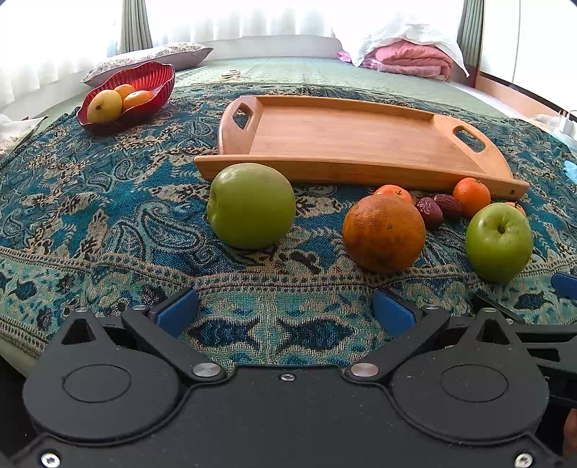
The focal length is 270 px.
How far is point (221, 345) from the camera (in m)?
0.120
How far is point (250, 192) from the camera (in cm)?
15.3
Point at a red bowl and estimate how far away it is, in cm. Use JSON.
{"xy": [155, 77], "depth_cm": 47.0}
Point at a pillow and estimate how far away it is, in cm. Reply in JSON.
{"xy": [183, 55], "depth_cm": 105.6}
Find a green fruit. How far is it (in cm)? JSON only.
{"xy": [251, 208], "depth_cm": 15.3}
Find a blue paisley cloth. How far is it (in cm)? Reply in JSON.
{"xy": [105, 226], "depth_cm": 18.5}
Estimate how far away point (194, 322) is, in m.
0.129
